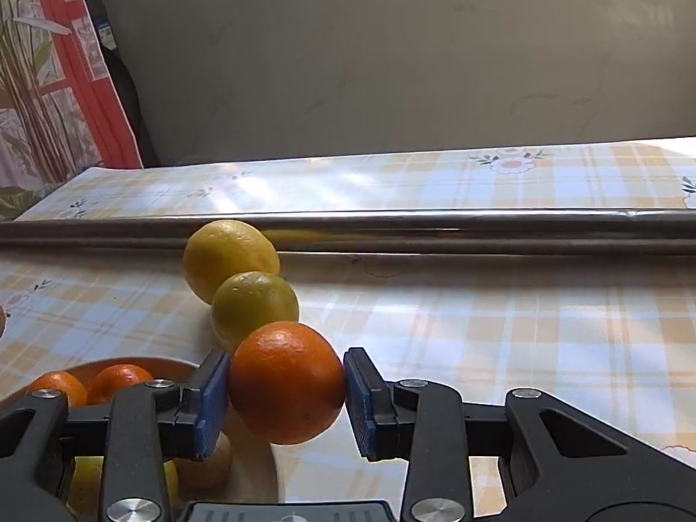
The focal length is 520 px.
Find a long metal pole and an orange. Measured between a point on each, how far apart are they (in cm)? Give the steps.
Long metal pole: at (477, 231), depth ≈ 29.4 cm
Orange: at (285, 372), depth ≈ 12.6 cm
Offset in the image plane ≈ 12.0 cm
Depth offset = 29.4 − 12.6 = 16.8 cm
Total distance = √(offset in the image plane² + depth offset²) = √(12.0² + 16.8²) = 20.6 cm
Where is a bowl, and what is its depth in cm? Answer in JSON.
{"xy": [254, 478], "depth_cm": 19.7}
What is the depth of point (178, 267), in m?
0.397
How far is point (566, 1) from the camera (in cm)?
108.8
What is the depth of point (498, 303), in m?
0.267
